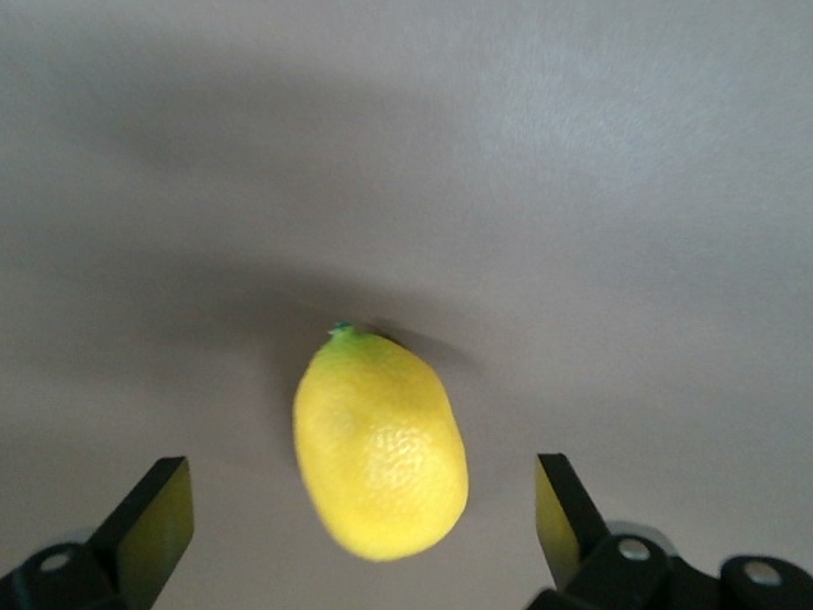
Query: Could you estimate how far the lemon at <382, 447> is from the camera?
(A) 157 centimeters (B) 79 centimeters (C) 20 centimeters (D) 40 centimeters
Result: C
